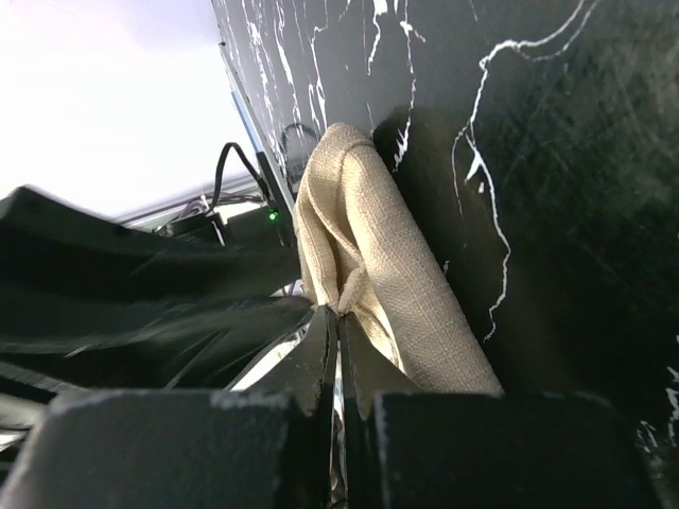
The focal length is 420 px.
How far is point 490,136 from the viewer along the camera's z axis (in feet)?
0.270

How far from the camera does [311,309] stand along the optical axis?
17.1 centimetres

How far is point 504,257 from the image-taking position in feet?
0.303

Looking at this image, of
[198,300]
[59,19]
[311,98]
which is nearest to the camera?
[198,300]

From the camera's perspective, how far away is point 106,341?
0.147 metres

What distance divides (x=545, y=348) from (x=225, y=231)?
41.6cm

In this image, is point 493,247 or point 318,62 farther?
point 318,62

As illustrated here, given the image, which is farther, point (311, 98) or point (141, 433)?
point (311, 98)

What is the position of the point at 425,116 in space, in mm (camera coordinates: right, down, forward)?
(21, -36, 104)

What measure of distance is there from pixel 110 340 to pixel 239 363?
54mm

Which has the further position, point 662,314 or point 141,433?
point 662,314

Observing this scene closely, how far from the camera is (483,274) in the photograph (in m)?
0.104

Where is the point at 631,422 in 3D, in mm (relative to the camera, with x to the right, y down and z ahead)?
(22, 13, 32)

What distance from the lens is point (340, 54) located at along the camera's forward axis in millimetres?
147

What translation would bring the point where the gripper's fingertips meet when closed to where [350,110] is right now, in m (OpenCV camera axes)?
(0.004, -0.075, 0.007)

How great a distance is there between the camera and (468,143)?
0.090m

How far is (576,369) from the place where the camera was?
8.1cm

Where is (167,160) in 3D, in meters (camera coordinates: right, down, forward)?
(-0.319, -0.178, 0.746)

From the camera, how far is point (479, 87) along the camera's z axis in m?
0.080

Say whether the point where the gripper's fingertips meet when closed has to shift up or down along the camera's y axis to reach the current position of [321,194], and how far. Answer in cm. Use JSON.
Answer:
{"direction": "up", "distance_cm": 4.1}

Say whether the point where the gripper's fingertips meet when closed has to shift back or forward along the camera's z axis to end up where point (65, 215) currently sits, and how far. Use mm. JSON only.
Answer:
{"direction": "forward", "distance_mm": 20}

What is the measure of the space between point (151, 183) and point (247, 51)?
50.9 cm

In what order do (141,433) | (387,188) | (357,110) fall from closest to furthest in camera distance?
(141,433) → (387,188) → (357,110)

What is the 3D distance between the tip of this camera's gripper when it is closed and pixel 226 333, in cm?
5.3

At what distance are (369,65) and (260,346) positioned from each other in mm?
119

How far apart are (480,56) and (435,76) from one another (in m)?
0.018

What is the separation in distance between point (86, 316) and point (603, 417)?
161 millimetres
